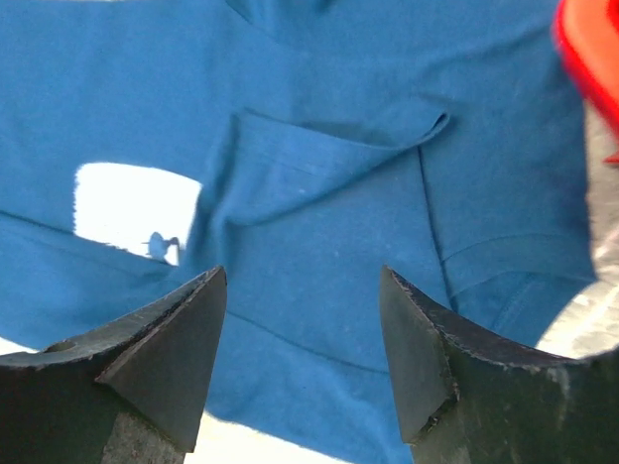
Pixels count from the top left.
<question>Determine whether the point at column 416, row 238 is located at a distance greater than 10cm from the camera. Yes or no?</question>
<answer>yes</answer>
